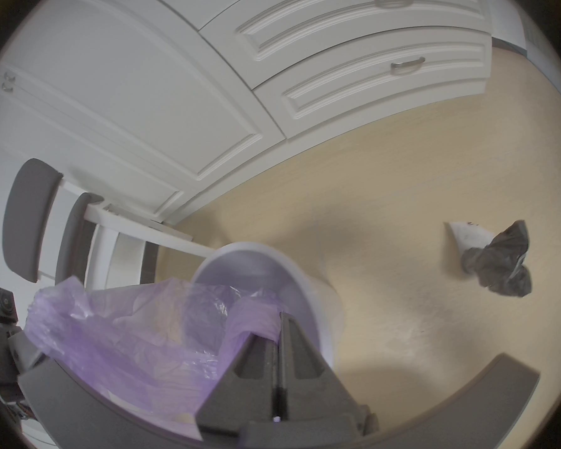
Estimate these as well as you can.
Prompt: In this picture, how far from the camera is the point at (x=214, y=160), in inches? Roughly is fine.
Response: 20 in

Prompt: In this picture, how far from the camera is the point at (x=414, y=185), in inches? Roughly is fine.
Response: 12 in

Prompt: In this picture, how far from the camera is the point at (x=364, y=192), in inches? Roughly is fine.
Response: 15 in

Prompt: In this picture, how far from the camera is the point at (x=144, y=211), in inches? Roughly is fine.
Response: 26 in

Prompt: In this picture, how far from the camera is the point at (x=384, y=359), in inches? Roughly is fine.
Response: 9 in

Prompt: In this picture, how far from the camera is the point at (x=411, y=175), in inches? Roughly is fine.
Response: 13 in

